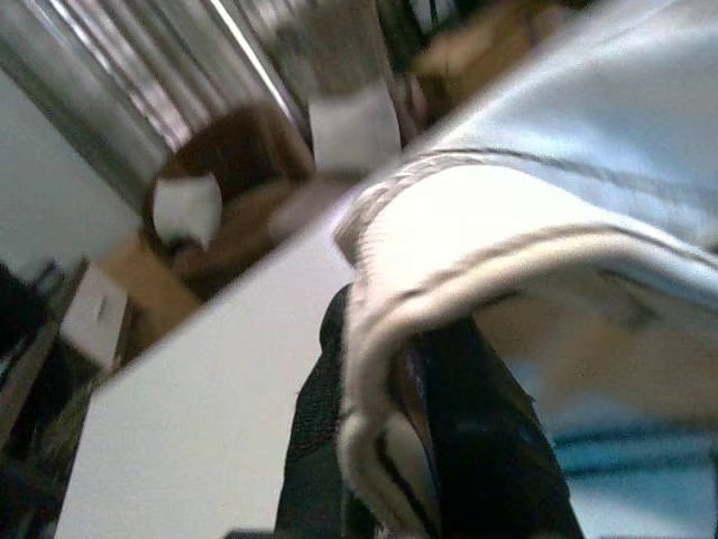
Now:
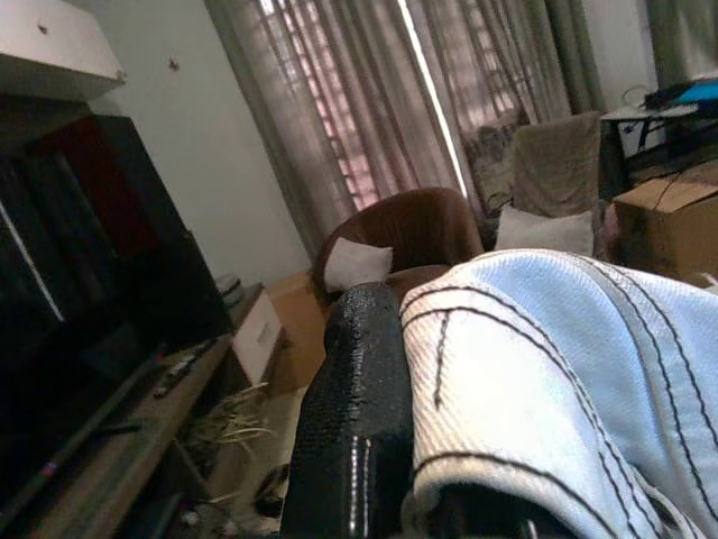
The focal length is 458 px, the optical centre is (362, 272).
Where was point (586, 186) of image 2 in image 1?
[375, 59]
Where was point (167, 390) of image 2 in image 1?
out of view
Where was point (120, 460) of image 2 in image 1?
out of view
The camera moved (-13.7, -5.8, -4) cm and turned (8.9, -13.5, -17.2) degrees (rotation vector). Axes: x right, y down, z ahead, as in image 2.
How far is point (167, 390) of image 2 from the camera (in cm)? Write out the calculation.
Match in image 1: out of view, so can't triangulate
Depth ≈ 104.0 cm
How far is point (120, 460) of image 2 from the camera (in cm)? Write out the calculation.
Match in image 1: out of view, so can't triangulate
Depth ≈ 94.0 cm
